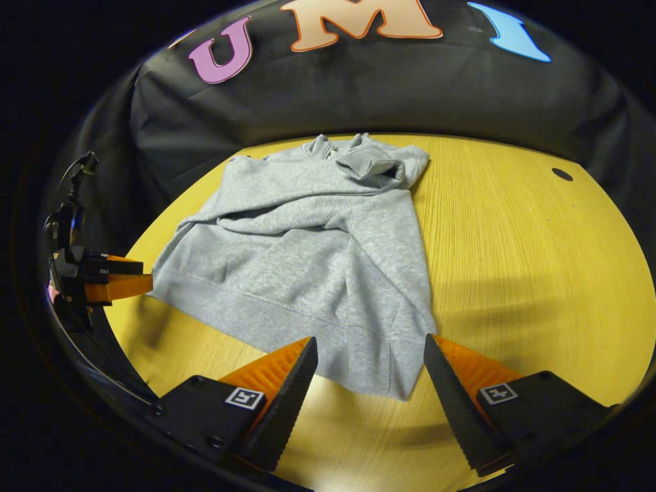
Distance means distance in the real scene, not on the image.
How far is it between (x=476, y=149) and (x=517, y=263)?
370mm

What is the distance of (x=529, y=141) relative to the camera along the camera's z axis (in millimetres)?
324

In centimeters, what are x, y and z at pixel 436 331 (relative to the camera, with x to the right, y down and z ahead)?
(8.5, 7.9, 15.0)

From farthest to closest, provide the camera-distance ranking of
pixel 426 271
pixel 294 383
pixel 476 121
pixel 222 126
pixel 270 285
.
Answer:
pixel 222 126, pixel 476 121, pixel 270 285, pixel 426 271, pixel 294 383

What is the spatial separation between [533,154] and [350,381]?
661mm

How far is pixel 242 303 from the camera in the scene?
0.22 metres

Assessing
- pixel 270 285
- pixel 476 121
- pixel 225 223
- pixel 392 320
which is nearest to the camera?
pixel 392 320

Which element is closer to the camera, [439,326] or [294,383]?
[294,383]

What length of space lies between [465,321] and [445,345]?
0.202ft

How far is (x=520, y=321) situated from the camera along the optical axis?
131 millimetres

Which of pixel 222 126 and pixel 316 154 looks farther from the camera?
pixel 222 126

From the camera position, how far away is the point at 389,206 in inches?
9.51

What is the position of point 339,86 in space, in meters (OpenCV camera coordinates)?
(0.001, -0.462, 0.420)

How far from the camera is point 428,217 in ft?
0.84

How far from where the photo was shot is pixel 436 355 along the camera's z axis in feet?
0.35

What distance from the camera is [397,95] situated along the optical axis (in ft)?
1.30

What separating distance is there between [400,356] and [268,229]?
0.757 ft

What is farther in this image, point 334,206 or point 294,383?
point 334,206

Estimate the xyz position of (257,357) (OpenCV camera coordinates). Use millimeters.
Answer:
(-75, 120, 182)

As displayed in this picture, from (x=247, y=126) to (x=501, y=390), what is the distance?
820mm

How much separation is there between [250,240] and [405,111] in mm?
490

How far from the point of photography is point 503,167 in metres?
0.30

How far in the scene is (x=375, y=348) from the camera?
0.505 feet
